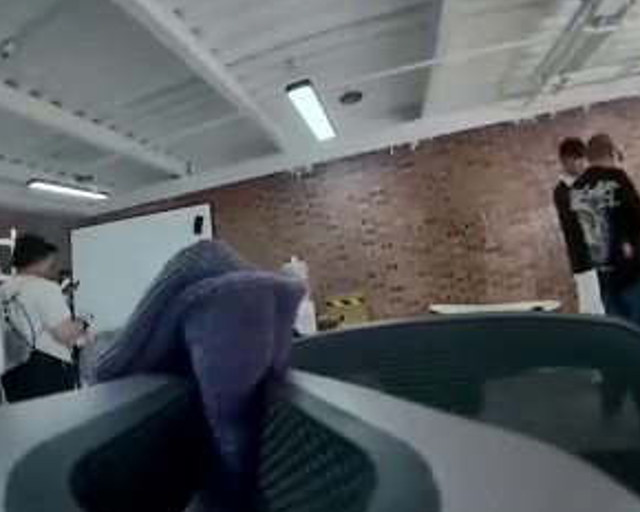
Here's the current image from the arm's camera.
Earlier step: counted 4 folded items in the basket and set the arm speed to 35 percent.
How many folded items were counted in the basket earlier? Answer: There were 4 folded items counted in the basket.
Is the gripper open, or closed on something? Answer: Closed on something
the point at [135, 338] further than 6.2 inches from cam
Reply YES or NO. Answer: NO
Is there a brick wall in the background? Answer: Yes, there is.
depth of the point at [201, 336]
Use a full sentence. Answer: The z-distance from the camera to the point at [201, 336] is 3.5 inches.
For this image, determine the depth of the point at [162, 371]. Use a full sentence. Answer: Measured from the camera, the point at [162, 371] is 3.6 inches away.
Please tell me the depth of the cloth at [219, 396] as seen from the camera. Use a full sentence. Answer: Relative to the camera, the cloth at [219, 396] sits at a depth of 3.6 inches.
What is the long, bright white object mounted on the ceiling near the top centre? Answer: It is a ceiling light.
